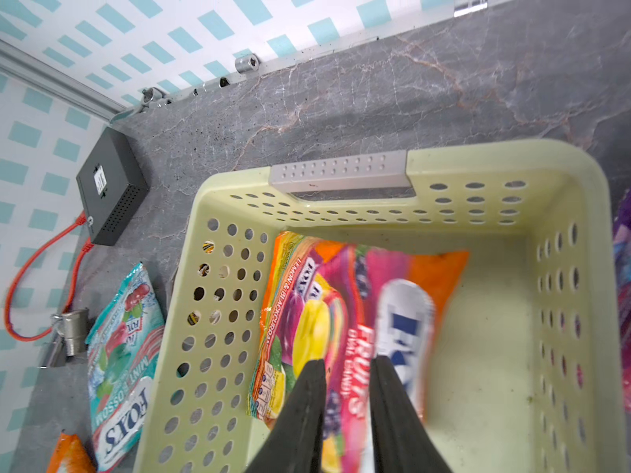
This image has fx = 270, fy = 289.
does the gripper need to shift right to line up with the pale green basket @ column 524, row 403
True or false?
true
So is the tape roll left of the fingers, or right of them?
left
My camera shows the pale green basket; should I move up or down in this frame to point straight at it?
down
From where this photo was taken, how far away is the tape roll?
about 347 mm
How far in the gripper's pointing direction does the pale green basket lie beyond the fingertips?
about 29 mm
